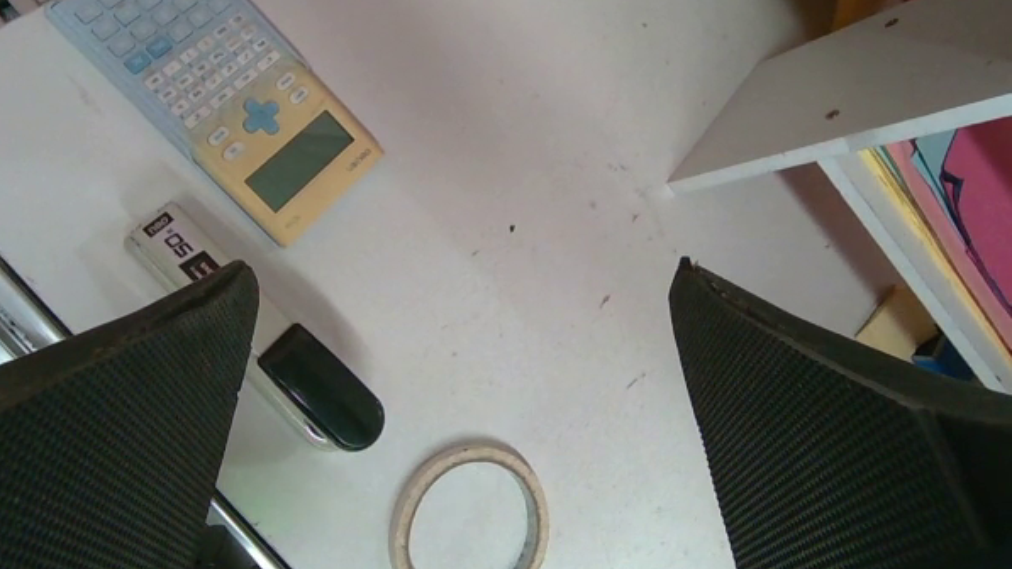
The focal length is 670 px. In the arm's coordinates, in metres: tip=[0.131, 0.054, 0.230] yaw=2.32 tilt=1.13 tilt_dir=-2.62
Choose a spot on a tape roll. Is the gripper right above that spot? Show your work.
Tape roll: at (470, 525)
Going straight down, the gripper lands at: (280, 308)
Offset right in the picture ~ 0.110 m
Offset up in the picture ~ -0.119 m
Picture right, in the arm's axes = (cos(yaw), sin(yaw)) = (cos(2.32), sin(2.32)) = (-0.681, 0.732)
Picture up, in the arm's axes = (-sin(yaw), cos(yaw)) = (-0.732, -0.681)
Move = offset right * picture right + offset up * picture up = 0.110 * (-0.681, 0.732) + (-0.119) * (-0.732, -0.681) = (0.012, 0.162) m
Target = tip + move = (0.131, 0.054) + (0.012, 0.162) = (0.143, 0.216) m
Distance to move = sqrt(0.012**2 + 0.162**2) = 0.162 m
Lined up (within 0.02 m)? 0.162 >= 0.02, so no
